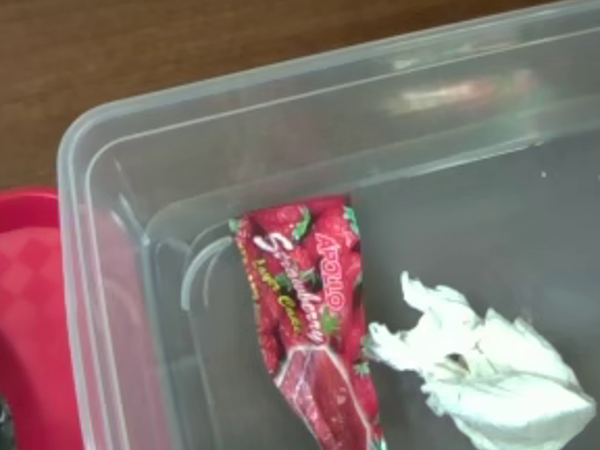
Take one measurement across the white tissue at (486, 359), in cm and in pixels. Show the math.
True size ≈ 5.1 cm
Edges: (438, 415), (521, 319)
Apparent size = sqrt((521 - 438)^2 + (415 - 319)^2) = 127 px
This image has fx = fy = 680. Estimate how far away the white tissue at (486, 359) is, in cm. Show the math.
Distance = focal length * true size / apparent size = 680 * 5.1 / 127 = 27.3 cm
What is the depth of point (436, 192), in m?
0.328
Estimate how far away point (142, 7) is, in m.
0.373
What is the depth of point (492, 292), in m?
0.310
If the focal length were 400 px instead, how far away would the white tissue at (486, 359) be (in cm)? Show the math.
Distance = focal length * true size / apparent size = 400 * 5.1 / 127 = 16.1 cm
